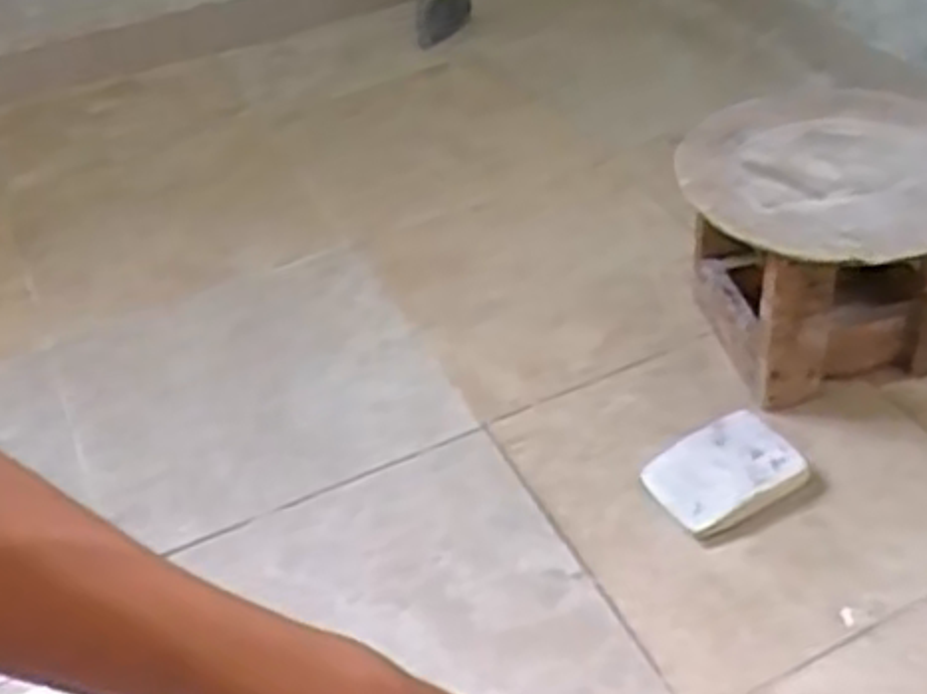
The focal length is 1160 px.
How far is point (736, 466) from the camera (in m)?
0.86
